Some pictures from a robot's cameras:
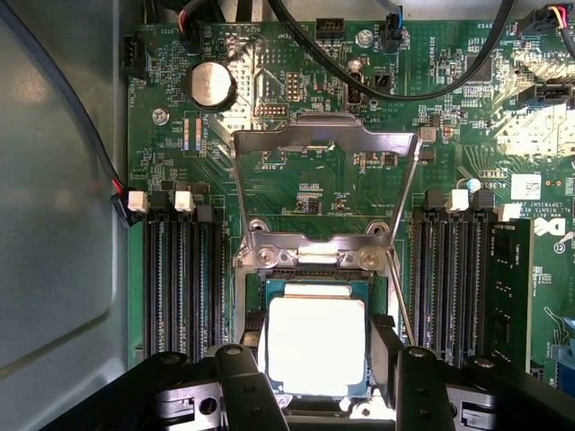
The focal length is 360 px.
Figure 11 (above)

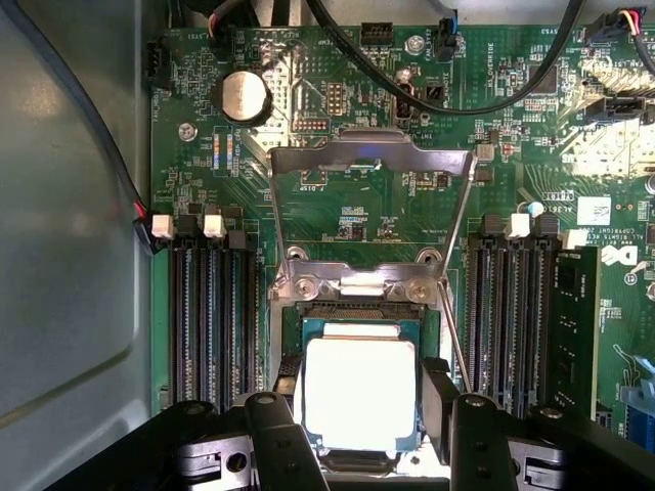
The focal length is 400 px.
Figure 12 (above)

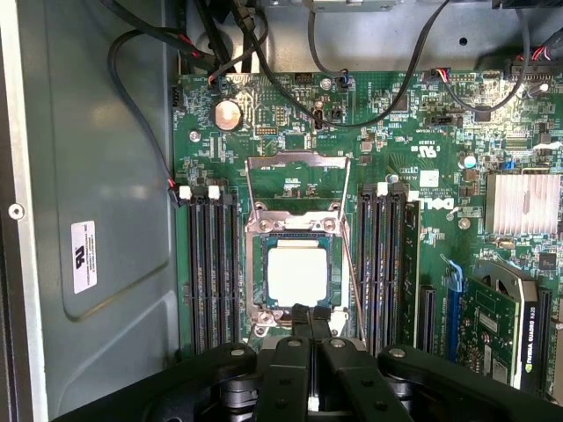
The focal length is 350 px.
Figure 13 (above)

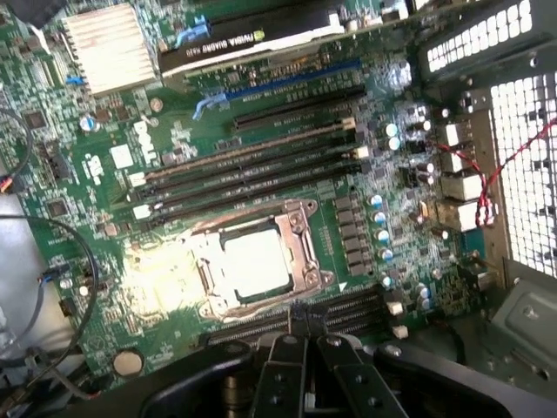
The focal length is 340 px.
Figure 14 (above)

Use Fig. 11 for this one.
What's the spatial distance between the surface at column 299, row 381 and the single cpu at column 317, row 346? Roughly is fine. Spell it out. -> Seventeen millimetres
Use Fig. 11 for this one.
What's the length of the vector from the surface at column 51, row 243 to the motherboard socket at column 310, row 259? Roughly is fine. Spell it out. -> One hundred millimetres
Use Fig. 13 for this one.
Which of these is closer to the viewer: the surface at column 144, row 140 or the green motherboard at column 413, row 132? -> The surface at column 144, row 140
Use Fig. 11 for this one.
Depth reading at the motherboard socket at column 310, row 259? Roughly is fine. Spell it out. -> One hundred fifty-nine millimetres
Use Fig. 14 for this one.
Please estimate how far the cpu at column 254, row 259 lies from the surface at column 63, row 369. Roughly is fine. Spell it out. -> One hundred eighty-three millimetres
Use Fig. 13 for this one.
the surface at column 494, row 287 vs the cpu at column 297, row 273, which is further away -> The cpu at column 297, row 273
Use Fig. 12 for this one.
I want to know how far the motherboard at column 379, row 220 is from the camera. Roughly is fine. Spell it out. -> One hundred sixty-eight millimetres
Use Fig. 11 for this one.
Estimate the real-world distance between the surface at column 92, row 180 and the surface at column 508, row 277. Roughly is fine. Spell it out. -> One hundred seventy-four millimetres
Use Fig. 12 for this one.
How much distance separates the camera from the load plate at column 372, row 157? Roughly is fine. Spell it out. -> One hundred fifteen millimetres
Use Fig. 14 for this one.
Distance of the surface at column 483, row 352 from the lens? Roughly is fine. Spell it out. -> Two hundred thirty millimetres
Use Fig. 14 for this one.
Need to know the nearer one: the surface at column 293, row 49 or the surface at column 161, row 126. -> The surface at column 293, row 49
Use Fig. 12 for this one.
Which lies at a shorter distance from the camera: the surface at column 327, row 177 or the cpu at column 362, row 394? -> The cpu at column 362, row 394
